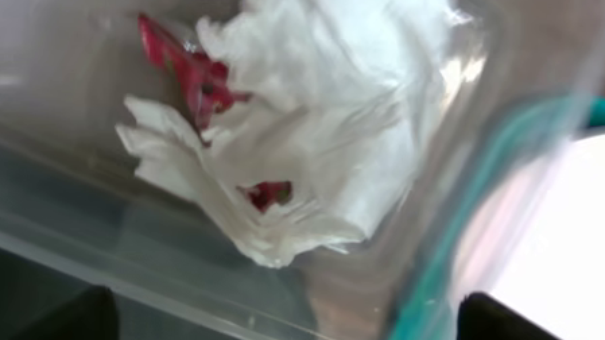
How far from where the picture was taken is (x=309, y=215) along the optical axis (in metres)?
0.22

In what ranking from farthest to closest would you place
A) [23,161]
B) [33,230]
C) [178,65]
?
[23,161]
[178,65]
[33,230]

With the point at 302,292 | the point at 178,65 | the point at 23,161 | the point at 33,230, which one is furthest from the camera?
the point at 302,292

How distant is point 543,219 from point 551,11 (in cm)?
12.2

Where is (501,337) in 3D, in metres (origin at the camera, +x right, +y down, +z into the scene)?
(0.035, 0.030, 0.079)

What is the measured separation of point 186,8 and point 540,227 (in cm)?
24.9

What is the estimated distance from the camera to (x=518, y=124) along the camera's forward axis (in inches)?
9.95

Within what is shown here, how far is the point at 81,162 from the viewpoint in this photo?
265 mm

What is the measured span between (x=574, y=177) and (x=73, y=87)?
0.30m

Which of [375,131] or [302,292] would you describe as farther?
[302,292]

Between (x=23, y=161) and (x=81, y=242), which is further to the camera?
(x=23, y=161)

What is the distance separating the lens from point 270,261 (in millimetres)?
228

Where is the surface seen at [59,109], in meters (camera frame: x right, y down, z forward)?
(-0.150, -0.037, 0.264)

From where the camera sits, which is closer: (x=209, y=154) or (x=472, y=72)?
(x=209, y=154)

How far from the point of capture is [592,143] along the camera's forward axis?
24.7 cm

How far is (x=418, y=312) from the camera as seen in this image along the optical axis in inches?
11.19

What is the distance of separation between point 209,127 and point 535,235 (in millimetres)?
208

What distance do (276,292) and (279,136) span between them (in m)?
0.11

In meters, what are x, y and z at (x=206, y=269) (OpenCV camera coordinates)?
(-0.056, 0.057, 0.254)

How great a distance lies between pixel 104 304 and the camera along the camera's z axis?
88 millimetres

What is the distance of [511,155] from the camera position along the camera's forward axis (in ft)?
0.83

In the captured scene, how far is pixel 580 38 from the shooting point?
247mm

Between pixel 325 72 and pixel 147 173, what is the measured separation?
11.1cm
